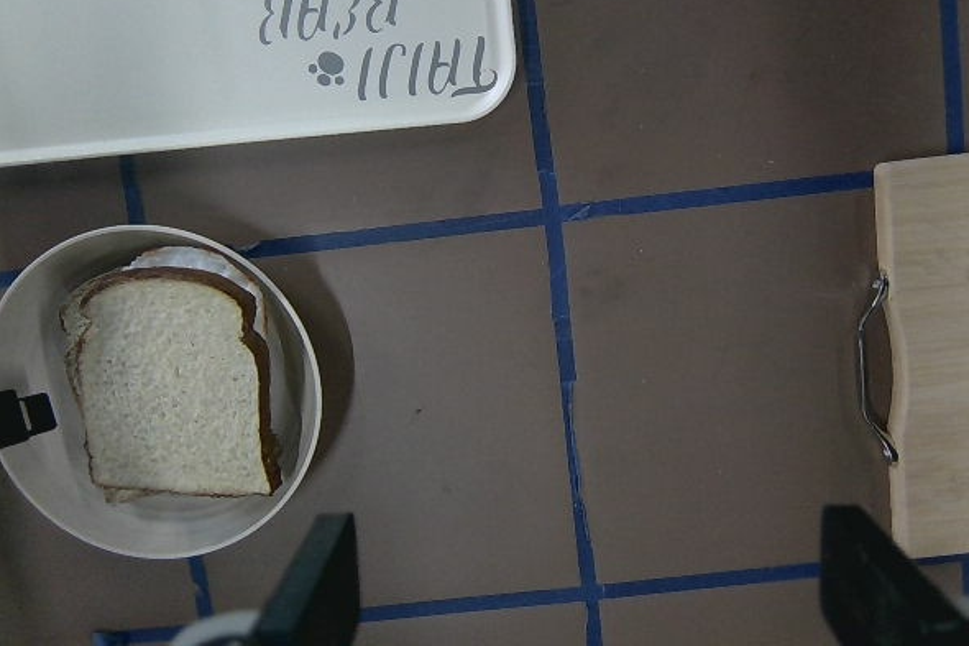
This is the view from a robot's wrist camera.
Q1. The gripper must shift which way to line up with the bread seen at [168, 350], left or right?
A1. left

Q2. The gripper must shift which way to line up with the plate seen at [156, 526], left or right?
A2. left

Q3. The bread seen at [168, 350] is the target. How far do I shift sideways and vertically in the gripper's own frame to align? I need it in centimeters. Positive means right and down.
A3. -20.8, 2.5

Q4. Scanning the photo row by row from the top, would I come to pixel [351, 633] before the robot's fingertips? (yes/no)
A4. No

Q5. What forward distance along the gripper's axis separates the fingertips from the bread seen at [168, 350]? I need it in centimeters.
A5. 25.4

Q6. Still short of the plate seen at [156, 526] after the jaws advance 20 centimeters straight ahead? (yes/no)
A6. Yes

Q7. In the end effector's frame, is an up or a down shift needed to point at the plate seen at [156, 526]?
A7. down

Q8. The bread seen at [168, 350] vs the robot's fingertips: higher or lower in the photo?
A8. Higher

